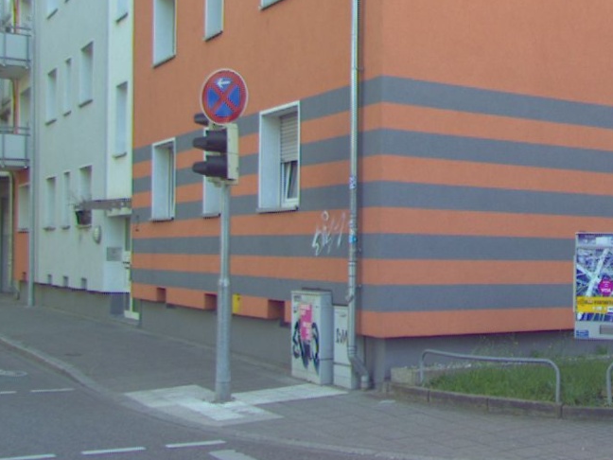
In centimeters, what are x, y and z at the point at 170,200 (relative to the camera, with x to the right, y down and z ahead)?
(-247, -53, 1800)

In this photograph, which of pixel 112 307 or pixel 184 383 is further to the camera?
pixel 112 307

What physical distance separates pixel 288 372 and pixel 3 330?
8.82 meters

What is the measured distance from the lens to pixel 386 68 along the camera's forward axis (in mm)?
10470

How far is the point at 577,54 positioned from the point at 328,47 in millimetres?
3154

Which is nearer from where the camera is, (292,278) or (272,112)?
(292,278)

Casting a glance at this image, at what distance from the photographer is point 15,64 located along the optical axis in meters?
28.8

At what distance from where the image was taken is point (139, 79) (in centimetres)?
1881

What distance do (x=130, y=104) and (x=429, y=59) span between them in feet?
33.1

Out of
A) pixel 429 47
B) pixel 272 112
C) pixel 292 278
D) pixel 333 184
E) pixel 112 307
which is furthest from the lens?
pixel 112 307

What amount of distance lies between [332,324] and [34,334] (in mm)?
8106

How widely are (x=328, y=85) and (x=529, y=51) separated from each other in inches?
98.4

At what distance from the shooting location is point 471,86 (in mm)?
10965

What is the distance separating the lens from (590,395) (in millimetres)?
8934

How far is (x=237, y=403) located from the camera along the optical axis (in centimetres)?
996

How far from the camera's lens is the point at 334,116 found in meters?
11.5

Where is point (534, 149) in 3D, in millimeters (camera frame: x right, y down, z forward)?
(2812, -969, 11368)

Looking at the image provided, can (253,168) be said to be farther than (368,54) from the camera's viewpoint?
Yes

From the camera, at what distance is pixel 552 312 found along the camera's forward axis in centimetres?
1146

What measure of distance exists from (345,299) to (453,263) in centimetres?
134

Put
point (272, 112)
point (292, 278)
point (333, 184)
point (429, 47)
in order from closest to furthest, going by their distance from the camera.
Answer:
point (429, 47) < point (333, 184) < point (292, 278) < point (272, 112)

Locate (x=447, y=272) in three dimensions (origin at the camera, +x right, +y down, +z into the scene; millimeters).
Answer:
(1653, 471, 10790)

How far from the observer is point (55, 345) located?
15.6 metres
